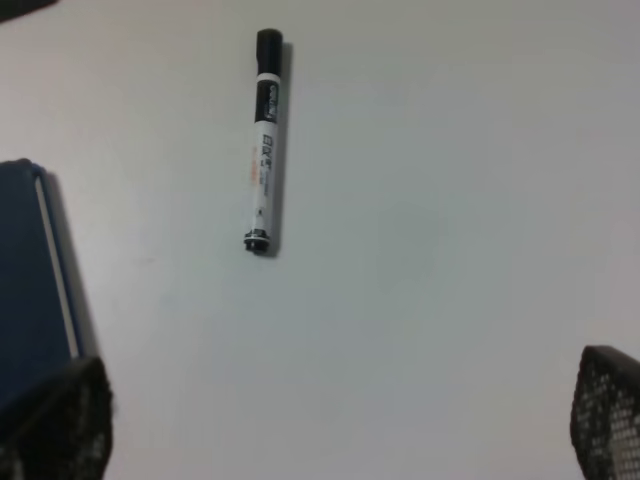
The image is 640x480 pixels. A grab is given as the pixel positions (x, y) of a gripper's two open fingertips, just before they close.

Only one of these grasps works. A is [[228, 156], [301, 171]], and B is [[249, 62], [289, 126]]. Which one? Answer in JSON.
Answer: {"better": "A", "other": "slips"}

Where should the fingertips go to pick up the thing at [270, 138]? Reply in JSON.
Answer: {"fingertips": [[237, 141], [295, 143]]}

